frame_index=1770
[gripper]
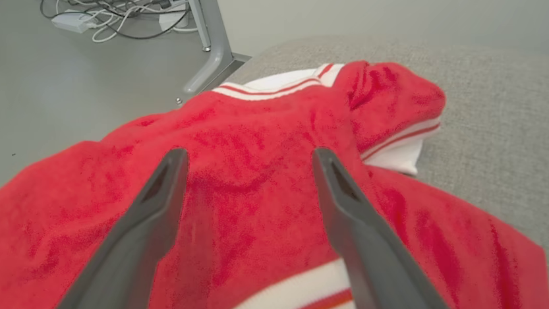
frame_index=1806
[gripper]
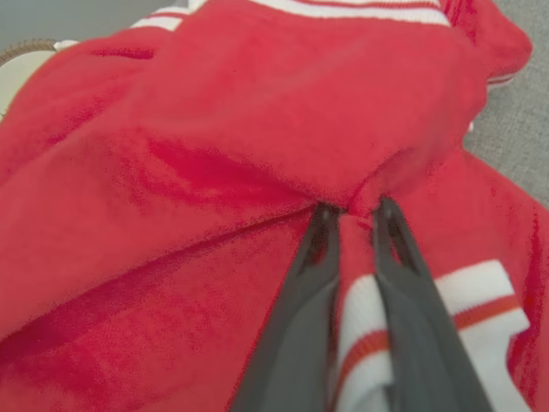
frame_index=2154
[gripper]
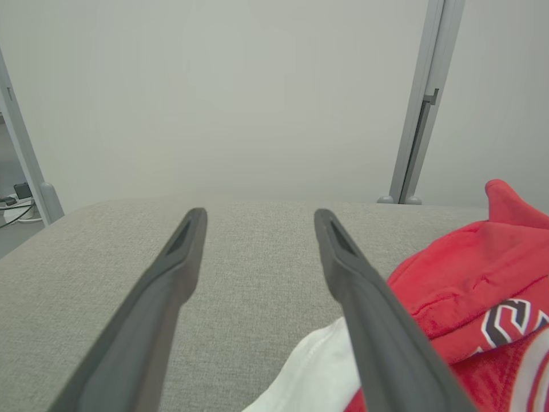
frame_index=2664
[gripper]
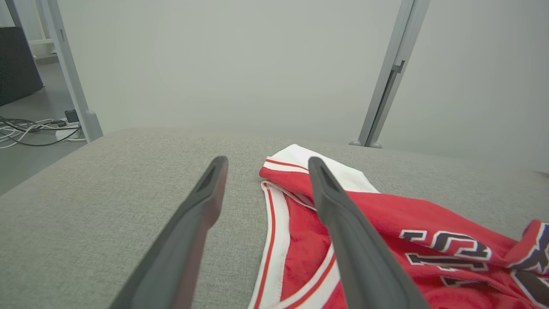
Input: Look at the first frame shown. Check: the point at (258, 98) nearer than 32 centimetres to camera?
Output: Yes
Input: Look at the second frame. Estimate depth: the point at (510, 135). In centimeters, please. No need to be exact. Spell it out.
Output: Fifteen centimetres
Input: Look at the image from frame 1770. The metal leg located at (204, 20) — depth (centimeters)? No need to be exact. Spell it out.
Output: Seventy-one centimetres
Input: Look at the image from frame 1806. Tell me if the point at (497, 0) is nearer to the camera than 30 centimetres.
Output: Yes
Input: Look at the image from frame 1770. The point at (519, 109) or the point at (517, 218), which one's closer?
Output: The point at (517, 218)
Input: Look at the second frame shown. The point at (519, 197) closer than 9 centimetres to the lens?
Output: No
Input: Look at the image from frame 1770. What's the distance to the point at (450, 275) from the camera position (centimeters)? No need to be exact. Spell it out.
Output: Eleven centimetres
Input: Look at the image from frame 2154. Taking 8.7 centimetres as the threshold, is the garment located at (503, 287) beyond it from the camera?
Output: Yes
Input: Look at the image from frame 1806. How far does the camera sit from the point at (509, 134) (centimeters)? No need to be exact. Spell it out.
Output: Fifteen centimetres
